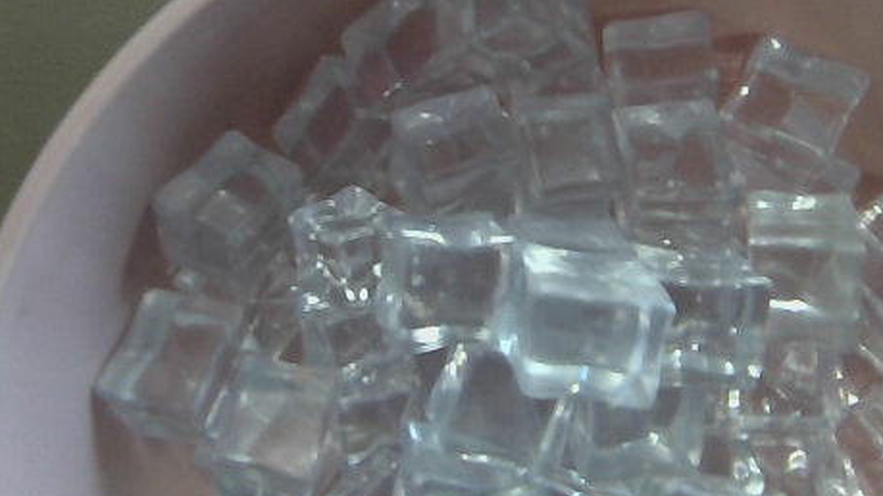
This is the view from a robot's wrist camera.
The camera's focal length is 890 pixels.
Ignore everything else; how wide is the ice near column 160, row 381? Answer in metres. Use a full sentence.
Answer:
To fit around the ice near column 160, row 381, the fingers should spread 0.021 m.
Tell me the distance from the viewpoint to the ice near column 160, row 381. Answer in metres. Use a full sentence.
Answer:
From the viewpoint of this photo, the ice near column 160, row 381 is 0.175 m away.
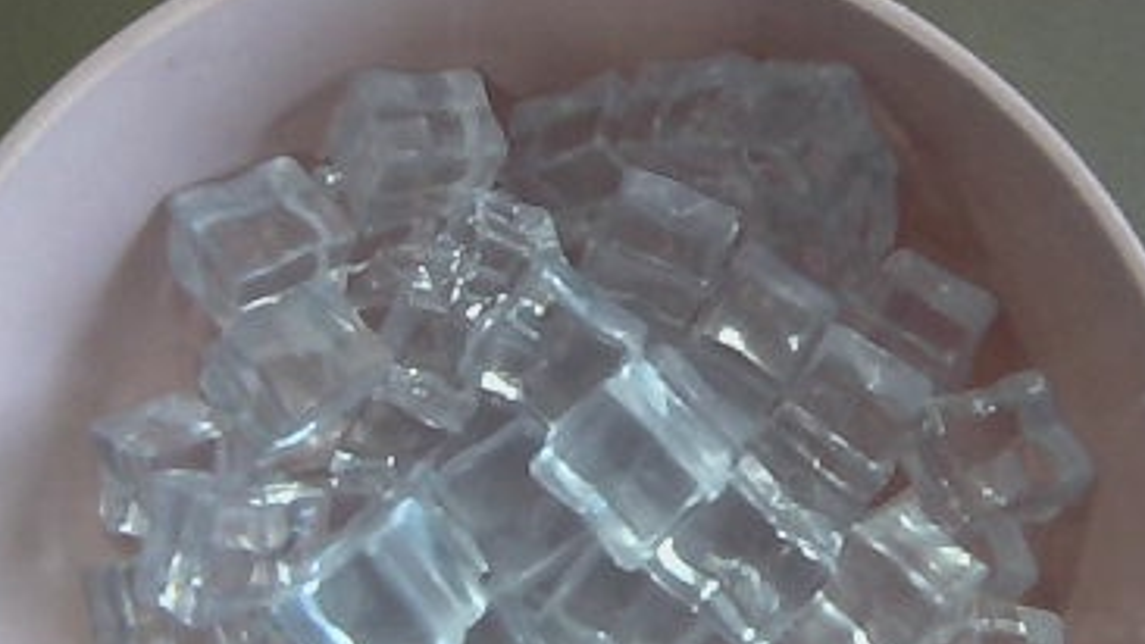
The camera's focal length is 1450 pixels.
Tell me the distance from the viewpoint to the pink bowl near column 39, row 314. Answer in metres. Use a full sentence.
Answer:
From the viewpoint of this photo, the pink bowl near column 39, row 314 is 0.233 m away.
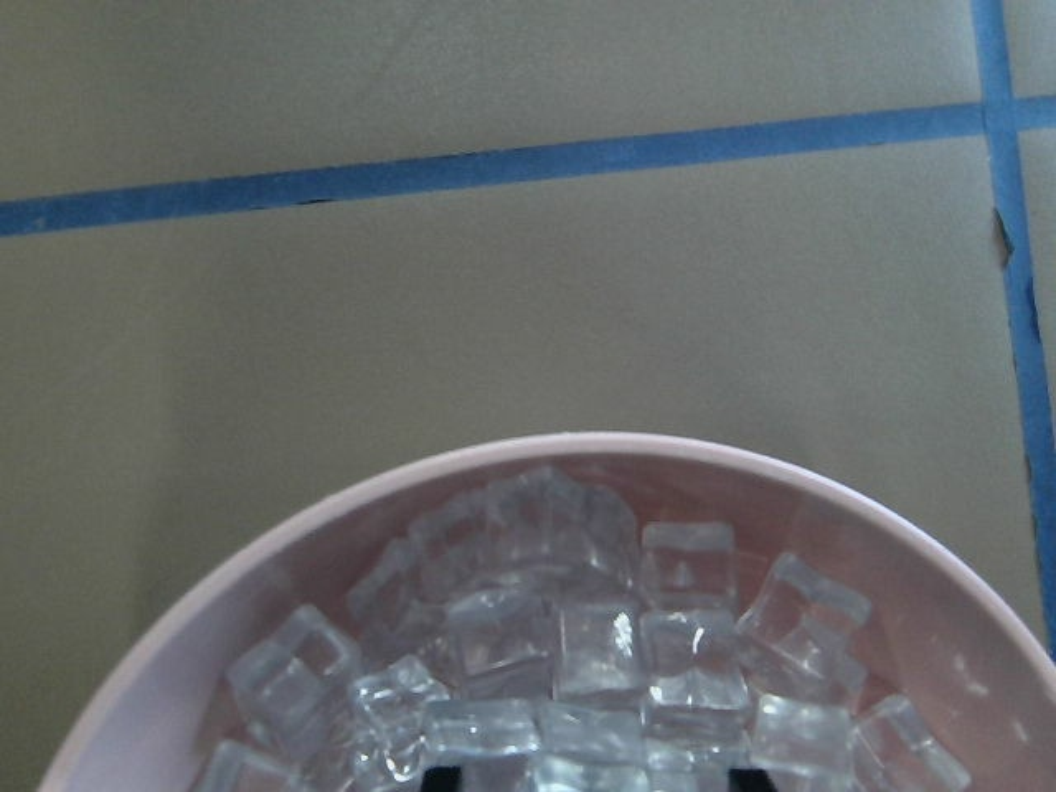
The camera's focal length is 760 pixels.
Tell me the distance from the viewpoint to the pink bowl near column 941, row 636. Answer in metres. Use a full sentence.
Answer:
From the viewpoint of this photo, the pink bowl near column 941, row 636 is 0.156 m away.
